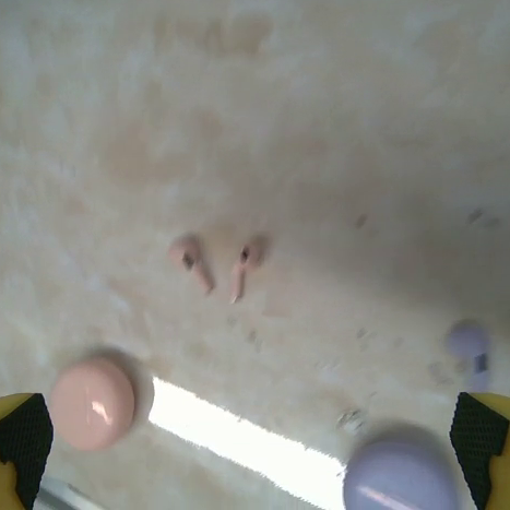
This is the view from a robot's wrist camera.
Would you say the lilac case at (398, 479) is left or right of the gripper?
right
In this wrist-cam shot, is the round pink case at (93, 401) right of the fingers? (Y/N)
N
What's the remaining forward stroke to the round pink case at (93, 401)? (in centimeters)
around 10.3 cm
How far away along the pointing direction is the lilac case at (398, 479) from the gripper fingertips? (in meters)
around 0.053 m
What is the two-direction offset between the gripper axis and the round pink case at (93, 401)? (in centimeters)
left 8.4 cm, down 9.9 cm
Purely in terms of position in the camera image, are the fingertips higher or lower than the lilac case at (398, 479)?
higher
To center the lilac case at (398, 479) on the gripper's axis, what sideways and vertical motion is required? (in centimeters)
right 6.3 cm, down 9.5 cm
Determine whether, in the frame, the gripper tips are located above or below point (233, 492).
above
